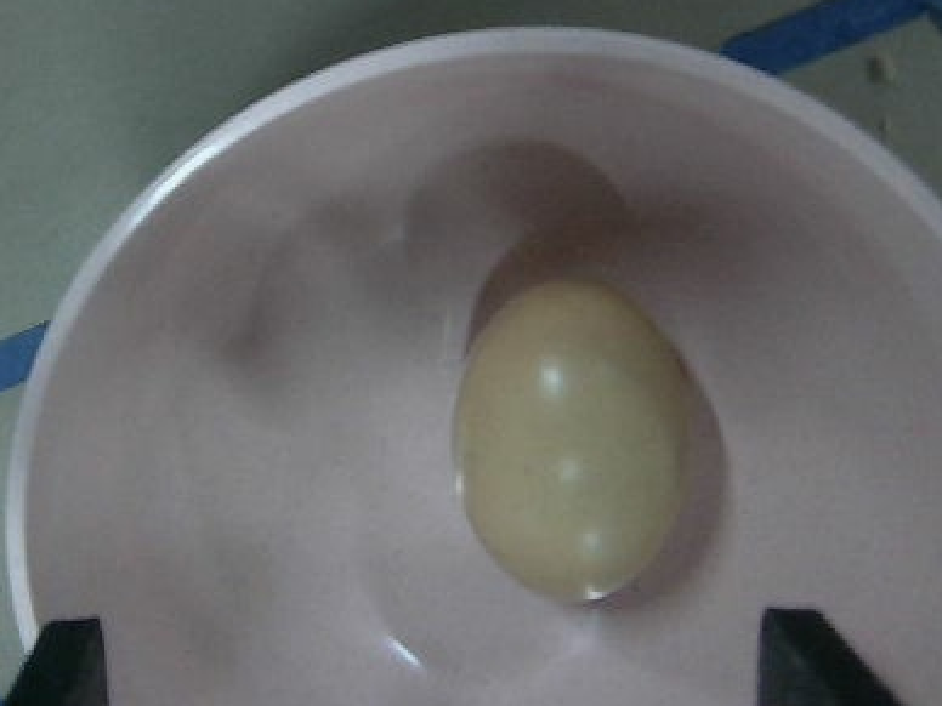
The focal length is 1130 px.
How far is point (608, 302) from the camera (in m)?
0.194
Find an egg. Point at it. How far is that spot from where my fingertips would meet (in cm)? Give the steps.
Where the fingertips would meet: pixel (424, 650), depth ≈ 16.0 cm
Egg: pixel (576, 389), depth ≈ 19.0 cm
Forward = object depth − fingertip depth = 19.0 − 16.0 = 3.0 cm
Right of the fingertips ≈ 2.8 cm
Down from the fingertips ≈ -3.3 cm
Straight-line distance = √(forward² + right² + down²) = √(3.0² + 2.8² + (-3.3)²) = 5.3 cm
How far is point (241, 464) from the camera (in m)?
0.219
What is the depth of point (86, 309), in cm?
16.1
